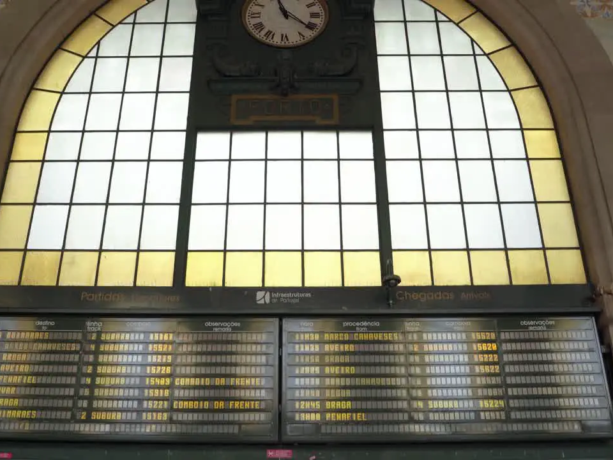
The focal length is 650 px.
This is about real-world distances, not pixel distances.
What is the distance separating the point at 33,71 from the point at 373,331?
18.5 ft

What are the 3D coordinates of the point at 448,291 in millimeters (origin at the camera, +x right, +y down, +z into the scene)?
(1590, 683, 7378)

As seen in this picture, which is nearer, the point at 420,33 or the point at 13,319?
the point at 13,319

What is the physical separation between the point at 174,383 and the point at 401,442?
2.37 metres

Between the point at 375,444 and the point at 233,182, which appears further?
the point at 233,182

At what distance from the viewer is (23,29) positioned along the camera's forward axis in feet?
28.5

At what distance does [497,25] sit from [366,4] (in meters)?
1.84

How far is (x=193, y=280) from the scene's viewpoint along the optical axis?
7.45 meters

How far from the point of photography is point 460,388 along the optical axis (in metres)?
6.74

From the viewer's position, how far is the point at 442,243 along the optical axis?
7.74 metres

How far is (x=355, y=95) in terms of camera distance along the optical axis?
338 inches

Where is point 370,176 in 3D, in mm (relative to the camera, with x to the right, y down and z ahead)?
(791, -659, 8111)

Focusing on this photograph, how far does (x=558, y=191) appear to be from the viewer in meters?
8.08

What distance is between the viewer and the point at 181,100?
28.1 feet

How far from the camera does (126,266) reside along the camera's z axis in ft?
24.6

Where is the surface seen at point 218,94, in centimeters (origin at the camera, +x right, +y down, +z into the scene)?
(-115, -178, 857)

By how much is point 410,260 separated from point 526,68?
10.9ft

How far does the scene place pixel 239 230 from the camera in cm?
773

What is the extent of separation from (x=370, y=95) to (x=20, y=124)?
4.59 meters

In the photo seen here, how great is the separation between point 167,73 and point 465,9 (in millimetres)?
4286

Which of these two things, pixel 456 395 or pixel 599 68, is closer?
pixel 456 395
